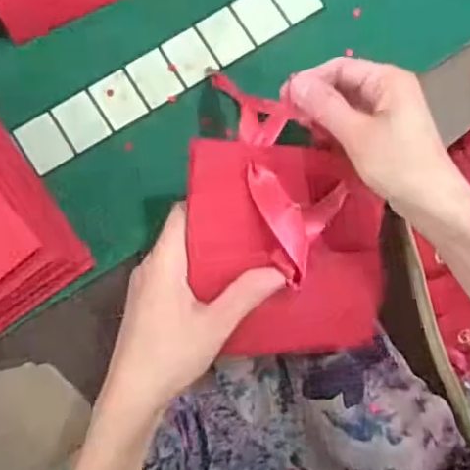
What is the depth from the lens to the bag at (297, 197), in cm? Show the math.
Edge pixels: (225, 76), (225, 355)
Actual size across the view ≈ 18.0 cm
Size in pixels = 355 − 76 = 279 px
Focal length ≈ 610 px
Distance = focal length × actual size ÷ size in pixels = 610 × 18.0 ÷ 279 = 39.4 cm
